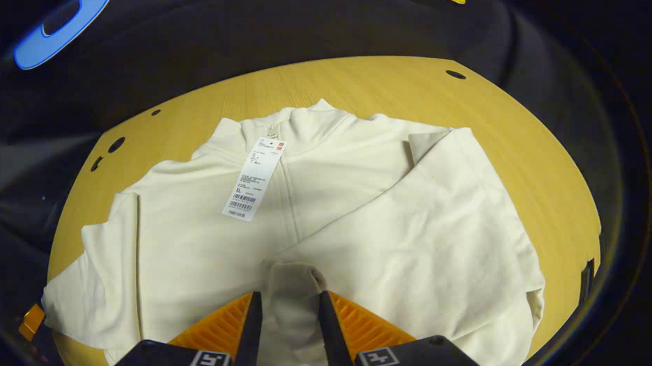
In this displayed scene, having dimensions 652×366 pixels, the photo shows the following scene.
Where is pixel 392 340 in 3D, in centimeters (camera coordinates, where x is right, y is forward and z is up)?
(3.6, 7.5, -8.0)

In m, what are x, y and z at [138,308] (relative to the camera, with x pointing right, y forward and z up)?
(-0.185, 0.130, -0.145)

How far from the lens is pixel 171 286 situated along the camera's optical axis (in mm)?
154

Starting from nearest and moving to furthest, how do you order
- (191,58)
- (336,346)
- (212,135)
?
1. (336,346)
2. (212,135)
3. (191,58)

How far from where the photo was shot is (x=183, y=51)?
1.019 feet

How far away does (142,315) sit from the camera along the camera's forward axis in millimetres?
126

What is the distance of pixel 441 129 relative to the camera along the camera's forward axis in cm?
27.5

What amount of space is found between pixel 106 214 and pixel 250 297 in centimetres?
29.9

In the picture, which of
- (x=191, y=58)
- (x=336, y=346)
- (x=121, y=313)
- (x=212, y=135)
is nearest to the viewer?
(x=336, y=346)

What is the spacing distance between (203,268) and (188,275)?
0.019 meters

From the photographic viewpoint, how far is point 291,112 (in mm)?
293

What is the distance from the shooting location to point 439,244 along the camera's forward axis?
6.56 inches

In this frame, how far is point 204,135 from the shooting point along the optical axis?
0.306 meters

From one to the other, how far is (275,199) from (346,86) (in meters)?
0.291

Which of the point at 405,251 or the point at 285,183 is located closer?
the point at 405,251

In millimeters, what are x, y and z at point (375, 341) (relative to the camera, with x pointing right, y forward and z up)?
(28, 76, -80)

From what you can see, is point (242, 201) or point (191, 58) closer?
point (242, 201)

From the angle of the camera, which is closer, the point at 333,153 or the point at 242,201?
the point at 242,201

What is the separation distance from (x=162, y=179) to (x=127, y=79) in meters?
0.337

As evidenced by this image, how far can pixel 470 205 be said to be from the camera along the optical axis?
0.179 metres

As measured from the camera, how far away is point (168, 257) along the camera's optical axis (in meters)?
0.174

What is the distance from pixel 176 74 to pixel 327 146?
40.8 cm

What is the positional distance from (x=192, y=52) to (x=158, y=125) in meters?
0.194
